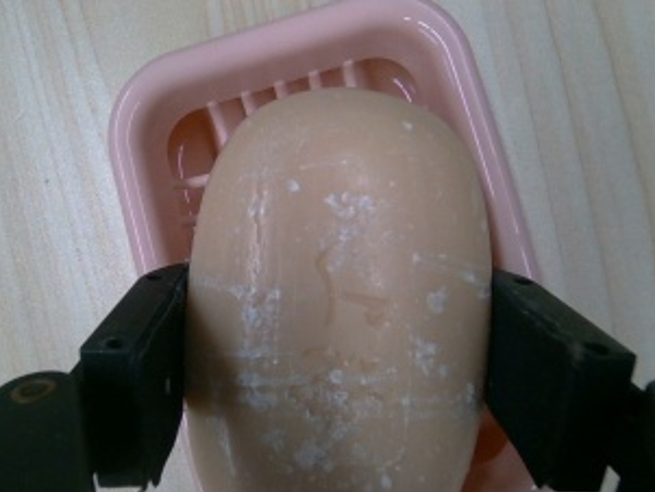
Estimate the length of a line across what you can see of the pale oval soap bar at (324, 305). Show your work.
Actual span ≈ 5.1 cm
Opposite edges: (188, 305), (488, 305)
Apparent span = 488 - 188 = 300 px
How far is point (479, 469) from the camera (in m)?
0.11
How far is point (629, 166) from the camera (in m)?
0.13
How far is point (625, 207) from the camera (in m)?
0.13
